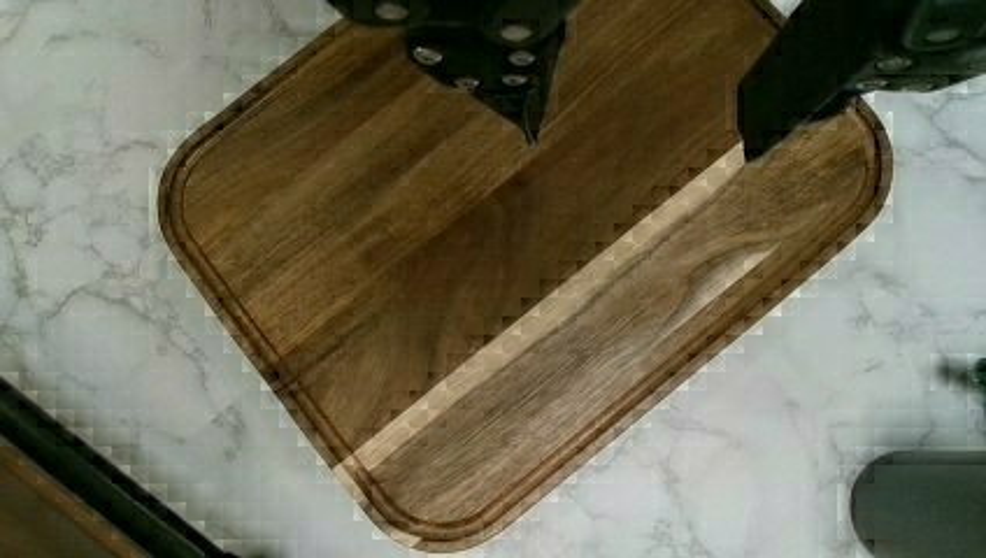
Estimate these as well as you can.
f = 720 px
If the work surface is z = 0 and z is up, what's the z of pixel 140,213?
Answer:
approximately 0.0 cm
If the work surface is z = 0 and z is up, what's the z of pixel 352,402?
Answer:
approximately 1.5 cm
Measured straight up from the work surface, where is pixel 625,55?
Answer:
approximately 1.5 cm
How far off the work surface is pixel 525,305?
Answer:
approximately 1.6 cm
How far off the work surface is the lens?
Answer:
approximately 44.8 cm
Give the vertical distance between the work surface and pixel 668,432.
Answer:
approximately 0.0 cm
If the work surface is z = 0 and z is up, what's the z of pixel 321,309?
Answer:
approximately 1.5 cm
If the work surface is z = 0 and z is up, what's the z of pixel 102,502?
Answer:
approximately 8.1 cm
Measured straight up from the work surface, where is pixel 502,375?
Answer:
approximately 1.6 cm
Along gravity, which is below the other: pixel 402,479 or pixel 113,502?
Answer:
pixel 402,479
